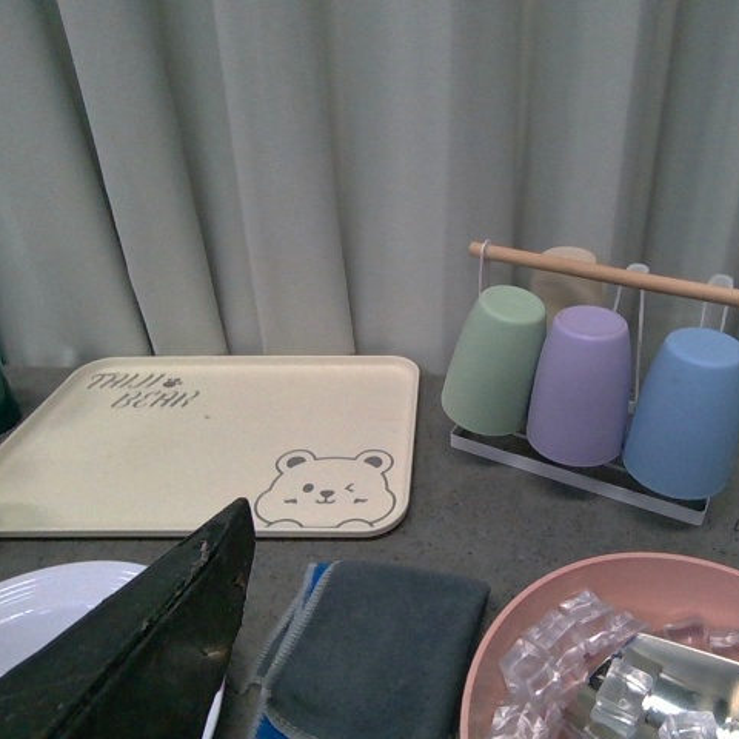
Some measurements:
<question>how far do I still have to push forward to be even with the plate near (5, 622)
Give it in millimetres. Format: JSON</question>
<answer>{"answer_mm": 189}</answer>
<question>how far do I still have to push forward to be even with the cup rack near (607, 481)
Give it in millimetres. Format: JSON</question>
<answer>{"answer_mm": 325}</answer>
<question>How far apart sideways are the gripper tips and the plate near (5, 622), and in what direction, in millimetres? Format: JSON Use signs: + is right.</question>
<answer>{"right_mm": -298}</answer>
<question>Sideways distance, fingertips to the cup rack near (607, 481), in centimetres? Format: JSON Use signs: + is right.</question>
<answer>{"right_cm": 12.9}</answer>
